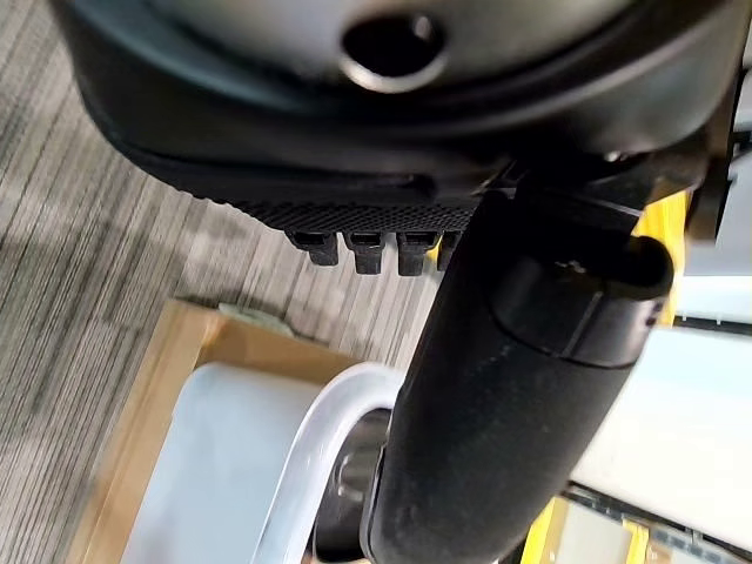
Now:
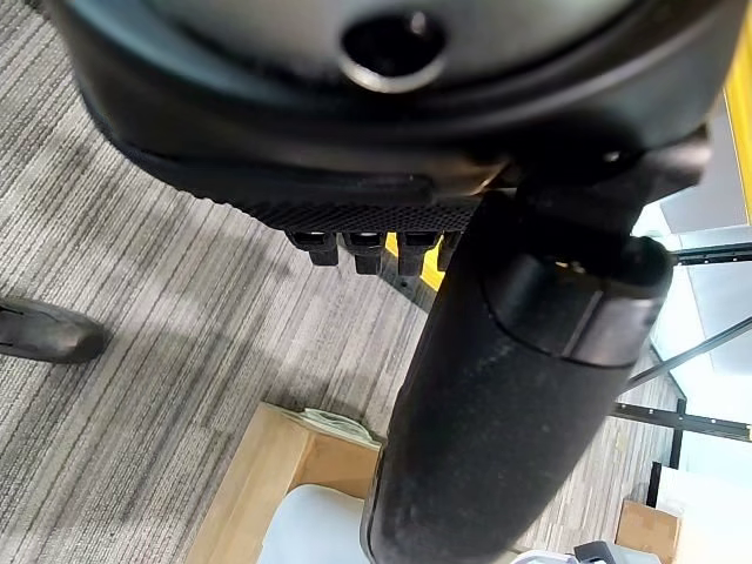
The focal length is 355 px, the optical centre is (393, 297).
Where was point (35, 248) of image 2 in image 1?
out of view
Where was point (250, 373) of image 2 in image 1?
[151, 267]
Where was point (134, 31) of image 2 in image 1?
on the gripper
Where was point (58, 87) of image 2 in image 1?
out of view
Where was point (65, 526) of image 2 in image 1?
out of view
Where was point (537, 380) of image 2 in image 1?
on the gripper
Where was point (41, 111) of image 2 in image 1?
out of view
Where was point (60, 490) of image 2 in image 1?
out of view
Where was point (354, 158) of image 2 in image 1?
on the gripper
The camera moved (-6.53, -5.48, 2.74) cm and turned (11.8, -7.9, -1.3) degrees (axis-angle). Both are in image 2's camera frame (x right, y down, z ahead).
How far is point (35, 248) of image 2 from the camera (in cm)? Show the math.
Same point in image 1: out of view, so can't triangulate
Depth by eye ≈ 42.6 cm
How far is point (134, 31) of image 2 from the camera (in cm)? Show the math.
Same point in image 1: it moves with the camera, so can't triangulate
Depth by eye ≈ 4.1 cm
